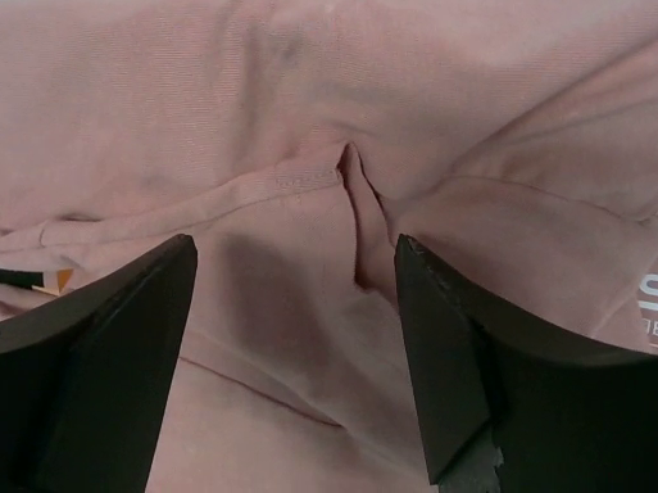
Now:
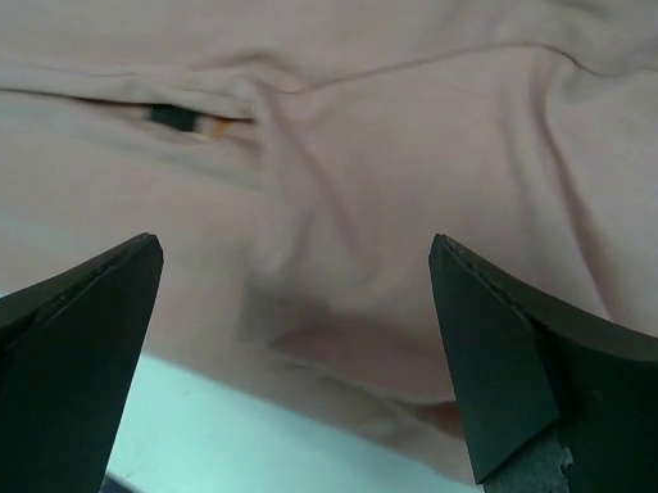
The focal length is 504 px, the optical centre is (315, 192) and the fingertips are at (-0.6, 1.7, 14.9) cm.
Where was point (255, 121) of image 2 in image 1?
[88, 269]
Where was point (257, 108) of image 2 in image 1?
[86, 256]
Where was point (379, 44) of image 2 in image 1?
[182, 183]
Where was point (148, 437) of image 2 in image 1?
out of view
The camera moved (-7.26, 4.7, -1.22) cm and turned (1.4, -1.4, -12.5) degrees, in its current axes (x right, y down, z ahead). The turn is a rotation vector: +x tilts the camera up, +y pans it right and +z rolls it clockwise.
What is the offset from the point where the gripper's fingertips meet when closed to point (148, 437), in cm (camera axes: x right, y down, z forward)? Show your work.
In image 1: out of view, so can't triangulate
Estimated depth ~ 25.3 cm
Right of the camera ~ -8.5 cm
Down from the camera ~ 12.4 cm
Offset = (right, down, depth) - fingertips = (-8.5, 12.4, 25.3) - (-0.6, 1.7, 14.9) = (-7.9, 10.7, 10.4) cm
Between the fingers? no
